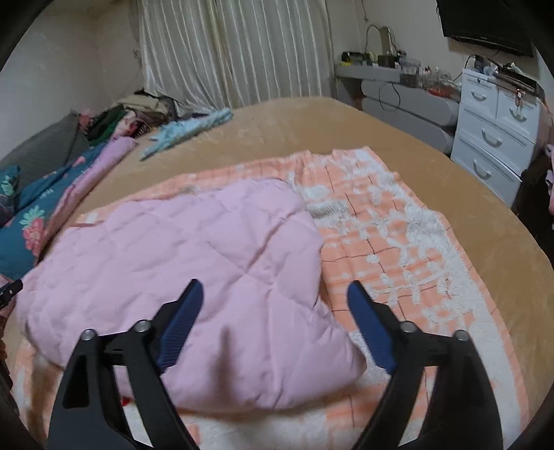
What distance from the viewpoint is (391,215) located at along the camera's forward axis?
11.91 inches

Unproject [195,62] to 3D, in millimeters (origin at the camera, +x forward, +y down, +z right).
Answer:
(1759, -1891, -918)

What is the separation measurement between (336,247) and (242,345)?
0.632 feet

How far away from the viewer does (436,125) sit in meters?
0.939

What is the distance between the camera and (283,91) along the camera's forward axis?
85.16 inches

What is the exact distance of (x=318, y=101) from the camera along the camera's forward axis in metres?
1.126

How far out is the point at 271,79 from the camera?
204.9 cm

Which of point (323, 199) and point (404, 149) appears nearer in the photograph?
point (323, 199)

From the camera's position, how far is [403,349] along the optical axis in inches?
2.23

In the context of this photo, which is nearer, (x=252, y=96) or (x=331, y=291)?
(x=331, y=291)

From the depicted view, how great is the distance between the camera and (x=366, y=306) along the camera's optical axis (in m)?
0.086

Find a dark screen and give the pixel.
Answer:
(485, 20)

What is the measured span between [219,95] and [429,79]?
2.194 m

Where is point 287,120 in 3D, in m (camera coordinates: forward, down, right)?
(0.822, -0.453, 0.052)

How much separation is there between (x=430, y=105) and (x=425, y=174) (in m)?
1.068

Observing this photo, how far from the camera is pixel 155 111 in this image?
1.672 m

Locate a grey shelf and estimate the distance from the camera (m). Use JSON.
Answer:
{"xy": [405, 97], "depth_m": 1.117}

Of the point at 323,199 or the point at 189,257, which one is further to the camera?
the point at 323,199

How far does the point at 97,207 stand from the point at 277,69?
7.700 ft
